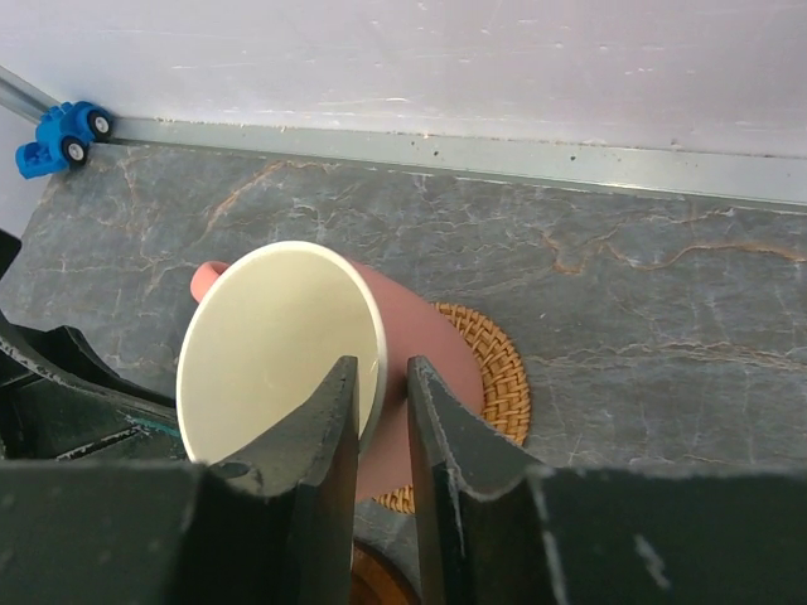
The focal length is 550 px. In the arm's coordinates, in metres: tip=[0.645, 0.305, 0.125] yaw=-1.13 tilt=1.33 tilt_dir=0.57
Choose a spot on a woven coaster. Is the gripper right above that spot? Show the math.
Woven coaster: at (505, 410)
Spot straight below the gripper: (385, 367)
Error right in the picture ≈ 0.003 m
Error up in the picture ≈ 0.007 m, after correcting for the viewing angle (in raw pixels, the point is below the landing spot)
Picture right, in the arm's axes = (cos(yaw), sin(yaw)) = (cos(-1.13), sin(-1.13)) = (0.427, -0.904)
Picture up, in the arm's axes = (-sin(yaw), cos(yaw)) = (0.904, 0.427)
Move = error right * picture right + error up * picture up = 0.003 * (0.427, -0.904) + 0.007 * (0.904, 0.427) = (0.008, 0.000) m
New position = tip + move = (0.645, 0.305) + (0.008, 0.000) = (0.653, 0.305) m
Distance to move = sqrt(0.008^2 + 0.000^2) = 0.008 m
Lined up (within 0.02 m)? 0.008 < 0.02, so yes
